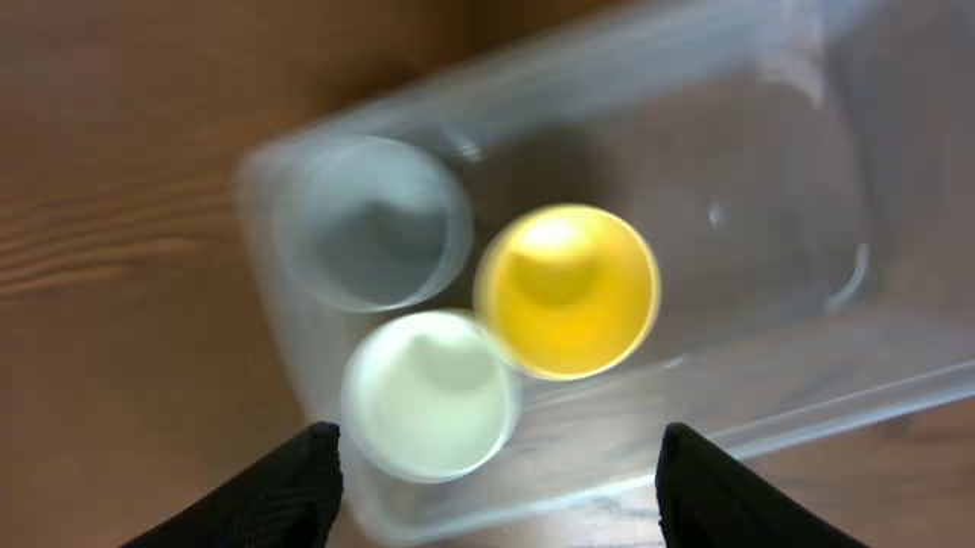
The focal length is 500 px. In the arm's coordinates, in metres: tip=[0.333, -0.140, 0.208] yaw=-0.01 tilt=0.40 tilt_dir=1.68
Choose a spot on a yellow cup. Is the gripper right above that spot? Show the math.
Yellow cup: at (567, 283)
Going straight down, the gripper lands at: (505, 334)
Gap right in the picture ≈ 0.029 m
Gap up in the picture ≈ 0.021 m
Picture right, in the arm's axes = (cos(yaw), sin(yaw)) = (cos(-0.01), sin(-0.01)) = (1.000, -0.010)
Picture up, in the arm's axes = (-sin(yaw), cos(yaw)) = (0.010, 1.000)
Move = gap right × picture right + gap up × picture up = 0.029 × (1.000, -0.010) + 0.021 × (0.010, 1.000) = (0.029, 0.021) m
Goal = tip + move = (0.333, -0.140) + (0.029, 0.021) = (0.362, -0.119) m
Distance to move = √(0.029² + 0.021²) = 0.036 m
Lined up (within 0.02 m)? 0.036 ≥ 0.02, so no
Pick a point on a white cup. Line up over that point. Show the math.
White cup: at (431, 388)
Going straight down, the gripper lands at: (505, 334)
Gap right in the picture ≈ -0.035 m
Gap up in the picture ≈ -0.028 m
Picture right, in the arm's axes = (cos(yaw), sin(yaw)) = (cos(-0.01), sin(-0.01)) = (1.000, -0.010)
Picture up, in the arm's axes = (-sin(yaw), cos(yaw)) = (0.010, 1.000)
Move = gap right × picture right + gap up × picture up = -0.035 × (1.000, -0.010) + (-0.028) × (0.010, 1.000) = (-0.035, -0.028) m
Goal = tip + move = (0.333, -0.140) + (-0.035, -0.028) = (0.298, -0.168) m
Distance to move = √((-0.035)² + (-0.028)²) = 0.045 m
Already lined up (within 0.02 m)? 0.045 ≥ 0.02, so no
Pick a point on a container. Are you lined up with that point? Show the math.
Container: at (753, 122)
Going straight down, the gripper lands at: (505, 334)
Gap right in the picture ≈ 0.142 m
Gap up in the picture ≈ 0.112 m
Picture right, in the arm's axes = (cos(yaw), sin(yaw)) = (cos(-0.01), sin(-0.01)) = (1.000, -0.010)
Picture up, in the arm's axes = (-sin(yaw), cos(yaw)) = (0.010, 1.000)
Move = gap right × picture right + gap up × picture up = 0.142 × (1.000, -0.010) + 0.112 × (0.010, 1.000) = (0.143, 0.111) m
Goal = tip + move = (0.333, -0.140) + (0.143, 0.111) = (0.476, -0.029) m
Distance to move = √(0.143² + 0.111²) = 0.181 m
Lined up (within 0.02 m)? 0.181 ≥ 0.02, so no
